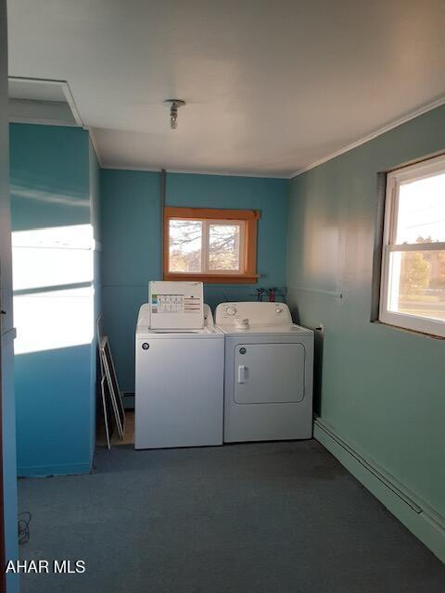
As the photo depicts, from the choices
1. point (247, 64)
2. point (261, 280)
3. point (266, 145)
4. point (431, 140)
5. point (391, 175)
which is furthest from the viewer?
point (261, 280)

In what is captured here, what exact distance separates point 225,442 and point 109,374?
114cm

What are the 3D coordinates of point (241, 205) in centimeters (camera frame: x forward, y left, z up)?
(458, -20, 95)

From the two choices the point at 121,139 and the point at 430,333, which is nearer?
the point at 430,333

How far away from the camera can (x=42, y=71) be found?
6.98 feet

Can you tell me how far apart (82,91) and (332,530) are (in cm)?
277

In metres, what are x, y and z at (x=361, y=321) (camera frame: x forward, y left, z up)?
(3.14, -0.98, -0.17)

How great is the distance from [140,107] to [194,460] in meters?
2.48

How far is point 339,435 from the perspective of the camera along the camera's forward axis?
341cm

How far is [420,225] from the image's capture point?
2.67m

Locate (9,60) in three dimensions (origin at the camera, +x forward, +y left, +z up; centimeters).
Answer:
(203, 98, 108)

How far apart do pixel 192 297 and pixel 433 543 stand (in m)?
2.38

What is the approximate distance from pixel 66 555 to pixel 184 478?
97 centimetres

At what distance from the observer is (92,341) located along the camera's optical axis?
3150 mm

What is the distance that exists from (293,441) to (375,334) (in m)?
1.31

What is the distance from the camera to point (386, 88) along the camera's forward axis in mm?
2207

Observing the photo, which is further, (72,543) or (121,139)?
(121,139)

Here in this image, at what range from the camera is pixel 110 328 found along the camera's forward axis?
4449mm

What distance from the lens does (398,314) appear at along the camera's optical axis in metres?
2.81

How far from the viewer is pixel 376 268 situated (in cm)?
300

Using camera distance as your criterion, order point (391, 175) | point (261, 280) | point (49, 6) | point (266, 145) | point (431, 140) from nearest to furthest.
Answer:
1. point (49, 6)
2. point (431, 140)
3. point (391, 175)
4. point (266, 145)
5. point (261, 280)

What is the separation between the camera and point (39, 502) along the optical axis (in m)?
2.72

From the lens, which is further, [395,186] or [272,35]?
[395,186]
